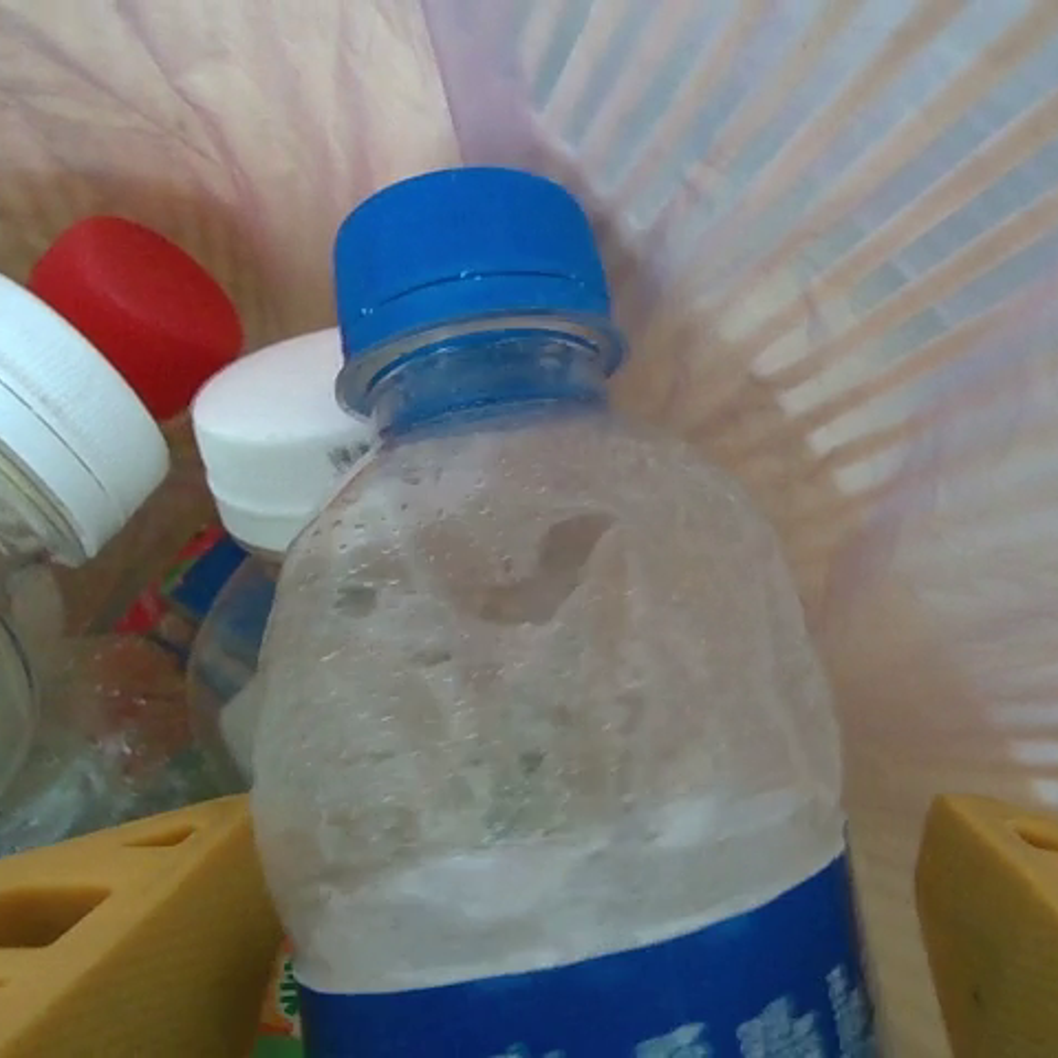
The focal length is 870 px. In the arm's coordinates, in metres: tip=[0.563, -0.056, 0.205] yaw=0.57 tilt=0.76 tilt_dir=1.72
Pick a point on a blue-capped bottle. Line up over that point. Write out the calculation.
Blue-capped bottle: pixel (536, 728)
Going straight down, the gripper lands at: (602, 836)
Error right in the image ≈ -0.015 m
Error up in the image ≈ 0.012 m
Image right, in the arm's axes = (cos(yaw), sin(yaw)) = (cos(0.57), sin(0.57)) = (0.842, 0.540)
Image up, in the arm's axes = (-sin(yaw), cos(yaw)) = (-0.540, 0.842)
Move = error right * image right + error up * image up = -0.015 * (0.842, 0.540) + 0.012 * (-0.540, 0.842) = (-0.019, 0.002) m
Target = tip + move = (0.563, -0.056) + (-0.019, 0.002) = (0.544, -0.054) m
Length of the move = sqrt((-0.019)^2 + 0.002^2) = 0.019 m
Lined up to begin with (within 0.02 m)? 0.019 < 0.02, so yes
